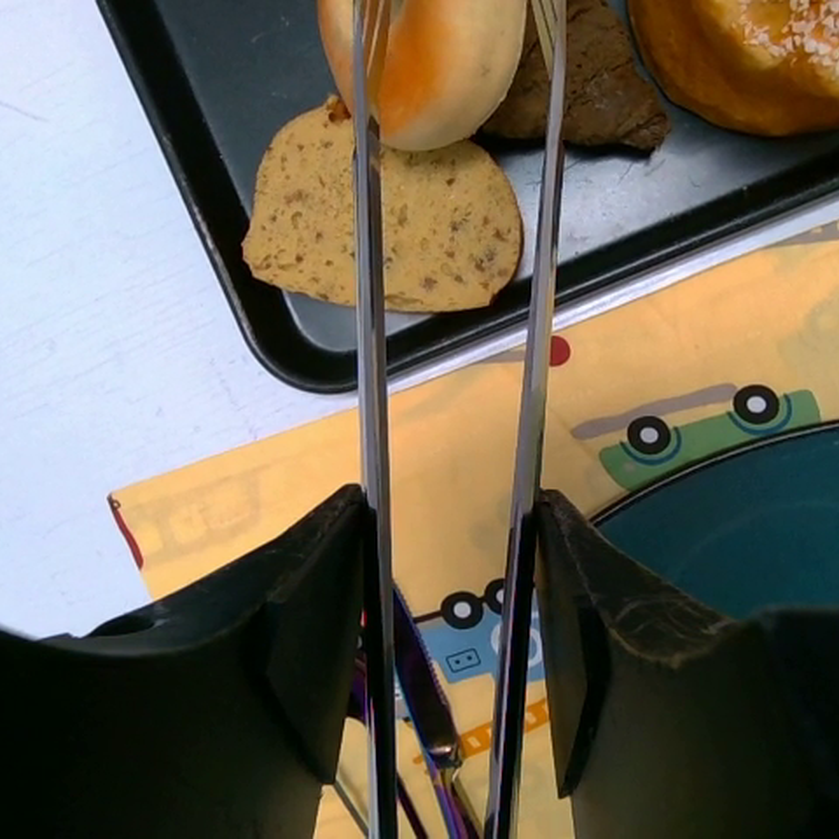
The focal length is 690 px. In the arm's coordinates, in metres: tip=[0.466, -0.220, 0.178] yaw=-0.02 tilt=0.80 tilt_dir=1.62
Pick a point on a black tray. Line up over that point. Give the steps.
Black tray: at (222, 70)
Spot straight below the gripper: (493, 430)
Offset right in the image ≈ -0.118 m
Offset up in the image ≈ 0.158 m
Image right, in the arm's axes = (cos(yaw), sin(yaw)) = (cos(-0.02), sin(-0.02)) = (1.000, -0.020)
Image up, in the arm's axes = (-sin(yaw), cos(yaw)) = (0.020, 1.000)
Move = offset right × image right + offset up × image up = -0.118 × (1.000, -0.020) + 0.158 × (0.020, 1.000) = (-0.115, 0.160) m
Target = tip + move = (0.466, -0.220) + (-0.115, 0.160) = (0.351, -0.060) m
Distance to move = √((-0.115)² + 0.160²) = 0.197 m
Lined up already (within 0.02 m)? 0.197 ≥ 0.02, so no
